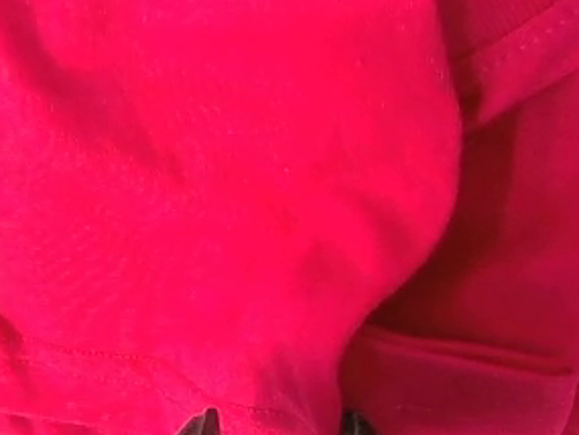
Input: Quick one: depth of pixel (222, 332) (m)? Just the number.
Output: 0.171
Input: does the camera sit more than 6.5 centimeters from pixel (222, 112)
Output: Yes.
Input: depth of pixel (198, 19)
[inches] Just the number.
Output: 5.8
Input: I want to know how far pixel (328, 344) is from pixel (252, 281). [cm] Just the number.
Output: 2.4
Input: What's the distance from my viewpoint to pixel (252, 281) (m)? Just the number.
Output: 0.163
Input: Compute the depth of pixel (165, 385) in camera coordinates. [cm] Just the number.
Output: 18.6
